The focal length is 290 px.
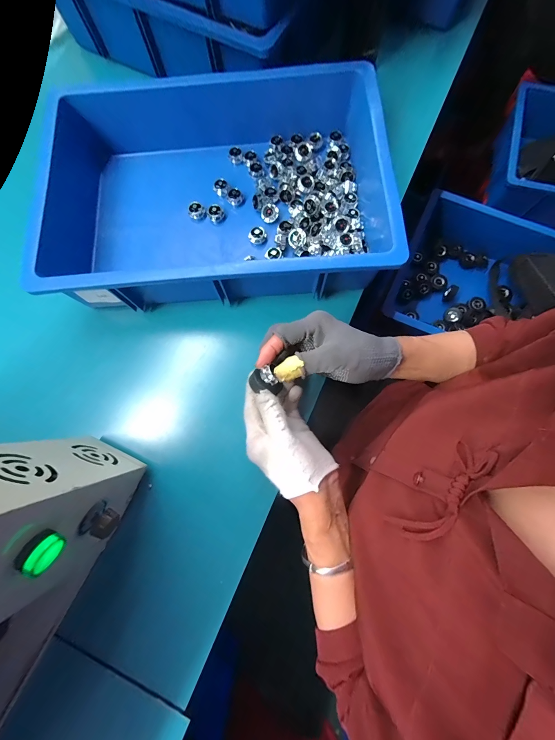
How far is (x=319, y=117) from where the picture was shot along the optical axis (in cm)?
44.3

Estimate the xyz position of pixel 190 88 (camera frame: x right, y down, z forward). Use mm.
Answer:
(-120, -386, 392)

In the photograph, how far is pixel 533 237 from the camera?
573 millimetres

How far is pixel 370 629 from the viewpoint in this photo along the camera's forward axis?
23.6 cm

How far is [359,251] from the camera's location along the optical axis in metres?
0.391

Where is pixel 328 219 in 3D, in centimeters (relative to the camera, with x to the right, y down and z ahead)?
(7.3, -21.7, 41.1)

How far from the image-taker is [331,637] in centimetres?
29.7

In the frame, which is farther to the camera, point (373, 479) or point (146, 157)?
point (146, 157)

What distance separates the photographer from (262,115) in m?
0.436

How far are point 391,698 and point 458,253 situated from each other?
0.770 metres

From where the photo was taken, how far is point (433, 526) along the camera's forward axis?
0.222 meters

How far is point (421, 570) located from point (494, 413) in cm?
13.9

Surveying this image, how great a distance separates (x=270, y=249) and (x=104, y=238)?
0.261m

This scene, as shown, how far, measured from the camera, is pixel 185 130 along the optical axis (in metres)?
0.442

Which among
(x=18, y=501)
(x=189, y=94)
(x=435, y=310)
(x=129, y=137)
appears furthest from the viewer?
(x=435, y=310)

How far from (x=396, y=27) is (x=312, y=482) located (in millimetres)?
744

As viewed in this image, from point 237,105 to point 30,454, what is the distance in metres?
0.518

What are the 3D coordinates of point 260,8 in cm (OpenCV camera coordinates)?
(-2.0, -44.4, 35.1)

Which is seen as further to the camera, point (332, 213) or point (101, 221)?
point (101, 221)

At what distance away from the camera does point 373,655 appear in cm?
22.2

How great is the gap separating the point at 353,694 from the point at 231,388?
44.1cm

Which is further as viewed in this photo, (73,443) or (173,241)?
(173,241)

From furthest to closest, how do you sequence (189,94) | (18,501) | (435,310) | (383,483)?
(435,310), (189,94), (383,483), (18,501)
